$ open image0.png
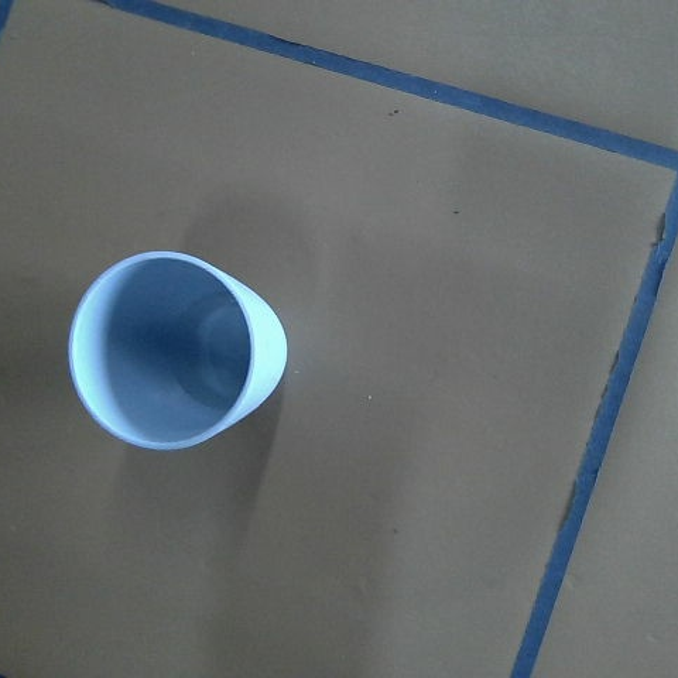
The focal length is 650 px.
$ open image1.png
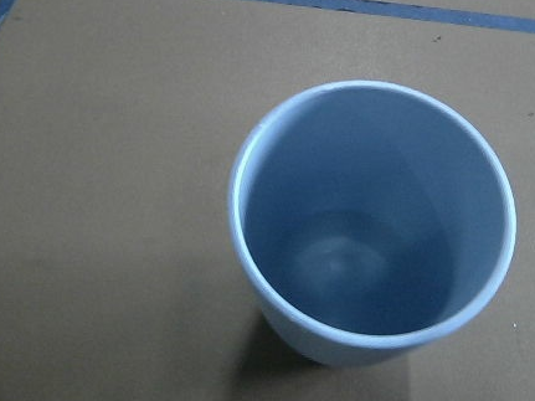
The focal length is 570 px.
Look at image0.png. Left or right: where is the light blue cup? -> Left
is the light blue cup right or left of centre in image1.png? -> Right
